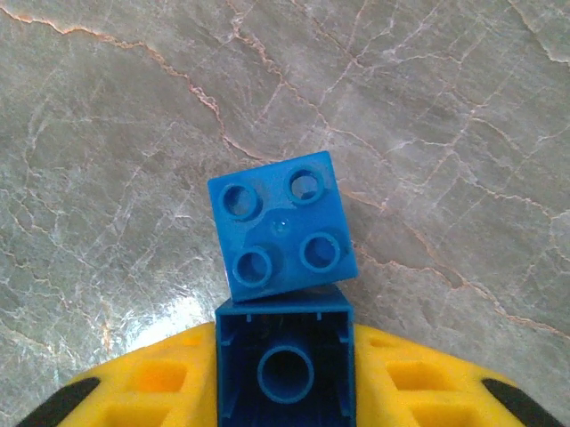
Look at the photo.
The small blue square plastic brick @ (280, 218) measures 3.1 centimeters across.
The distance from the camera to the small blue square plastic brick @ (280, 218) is 8.4 centimeters.
